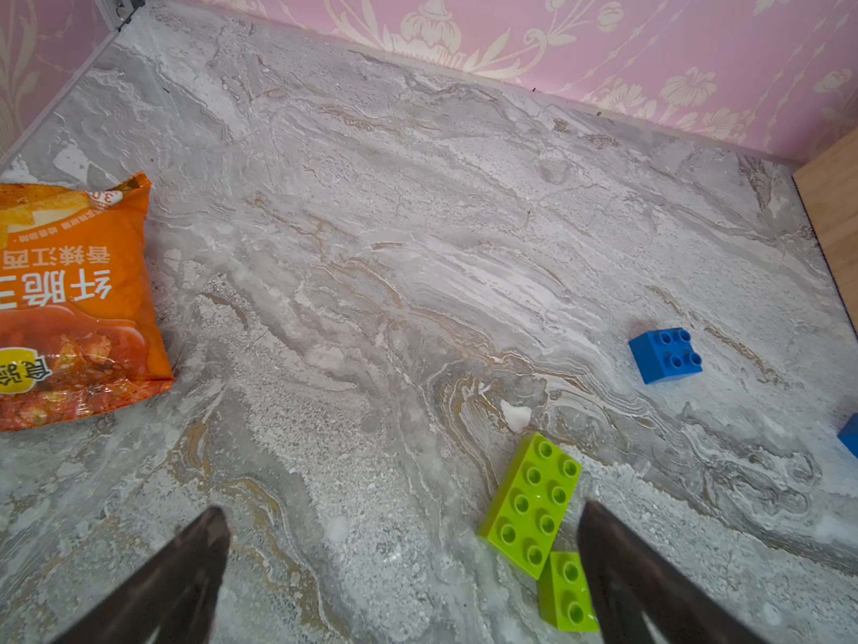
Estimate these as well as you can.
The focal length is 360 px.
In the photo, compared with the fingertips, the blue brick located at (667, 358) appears higher.
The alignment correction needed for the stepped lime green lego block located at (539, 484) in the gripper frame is 0.075 m to the right and 0.081 m down.
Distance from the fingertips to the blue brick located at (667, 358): 0.235 m.
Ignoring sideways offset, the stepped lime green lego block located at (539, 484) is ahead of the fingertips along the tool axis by 0.077 m.
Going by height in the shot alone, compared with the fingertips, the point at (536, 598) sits lower.
